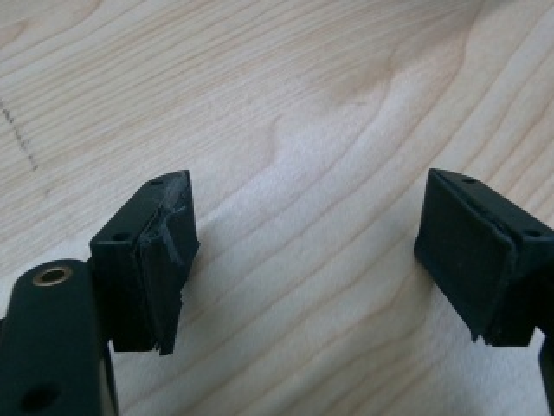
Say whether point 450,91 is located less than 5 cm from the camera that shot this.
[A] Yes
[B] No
B
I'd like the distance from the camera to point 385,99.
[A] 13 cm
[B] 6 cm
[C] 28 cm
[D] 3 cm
A
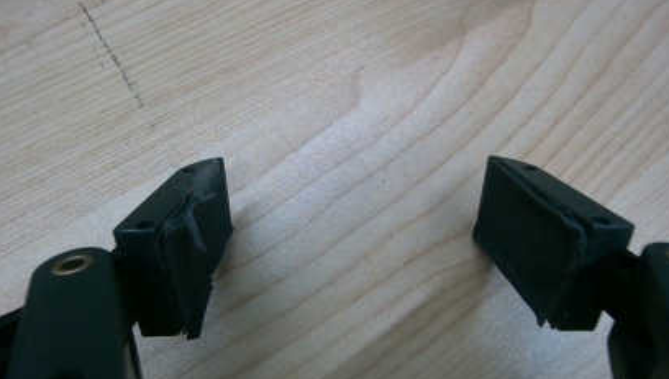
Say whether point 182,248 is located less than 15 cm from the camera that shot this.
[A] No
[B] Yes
B
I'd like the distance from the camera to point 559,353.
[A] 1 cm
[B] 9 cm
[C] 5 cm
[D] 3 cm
B
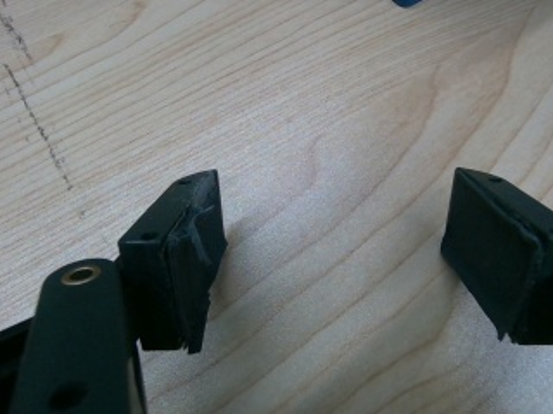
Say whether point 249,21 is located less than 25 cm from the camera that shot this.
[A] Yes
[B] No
A
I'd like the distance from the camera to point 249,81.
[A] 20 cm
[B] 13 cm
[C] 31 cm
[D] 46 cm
B
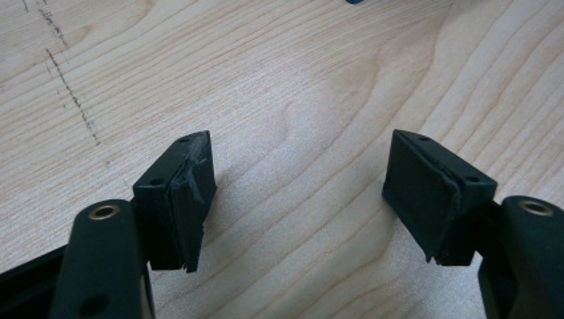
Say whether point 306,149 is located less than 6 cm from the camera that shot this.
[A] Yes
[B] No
B
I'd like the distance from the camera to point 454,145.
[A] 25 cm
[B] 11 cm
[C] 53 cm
B
